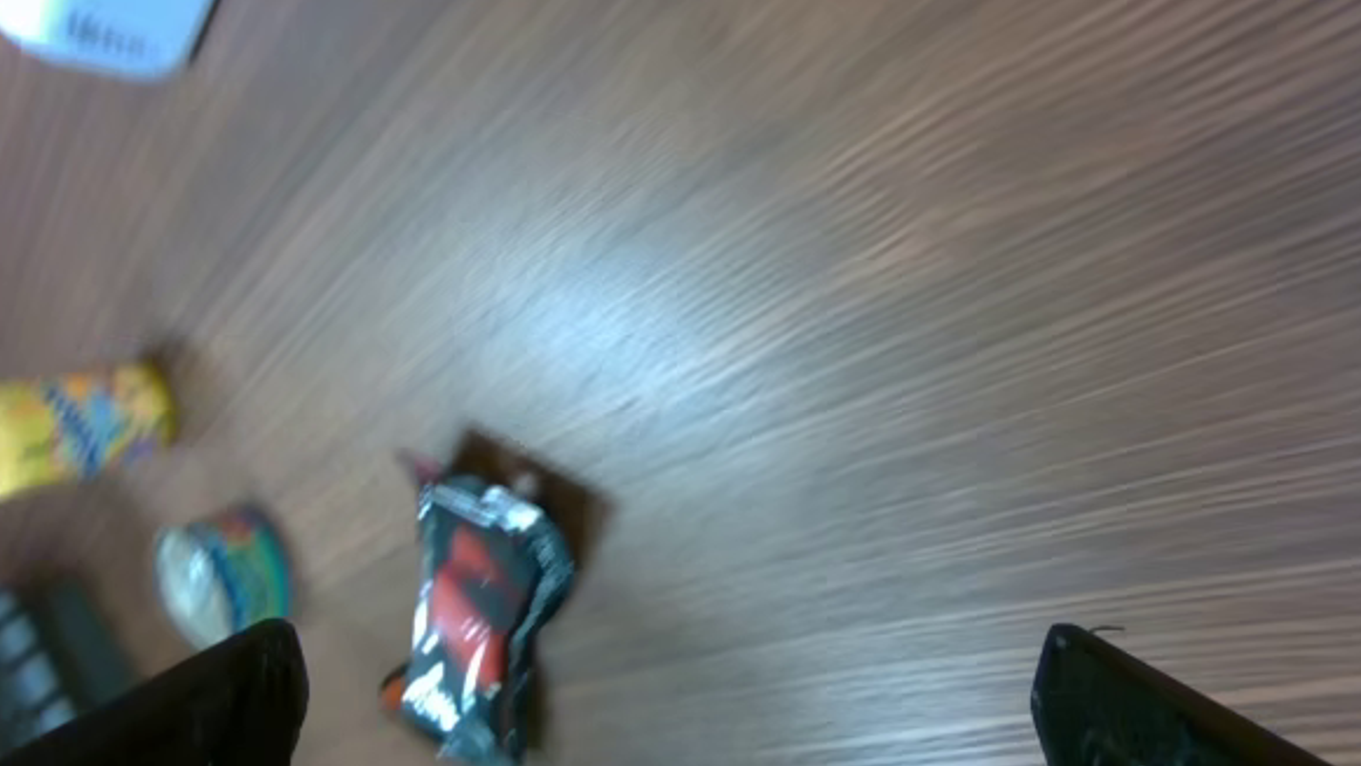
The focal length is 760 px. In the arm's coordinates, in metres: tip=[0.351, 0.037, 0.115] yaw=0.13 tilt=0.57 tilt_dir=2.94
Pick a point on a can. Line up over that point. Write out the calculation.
Can: pixel (221, 558)
Going straight down, the gripper lands at: (921, 411)
Offset right in the image ≈ -0.327 m
Offset up in the image ≈ -0.126 m
Image right, in the arm's axes = (cos(yaw), sin(yaw)) = (cos(0.13), sin(0.13)) = (0.992, 0.130)
Image up, in the arm's axes = (-sin(yaw), cos(yaw)) = (-0.130, 0.992)
Move = offset right · image right + offset up · image up = -0.327 · (0.992, 0.130) + (-0.126) · (-0.130, 0.992) = (-0.308, -0.168) m
Target = tip + move = (0.351, 0.037) + (-0.308, -0.168) = (0.043, -0.131) m
Length of the move = √((-0.308)² + (-0.168)²) = 0.351 m
Already lined up (within 0.02 m)? 0.351 ≥ 0.02, so no
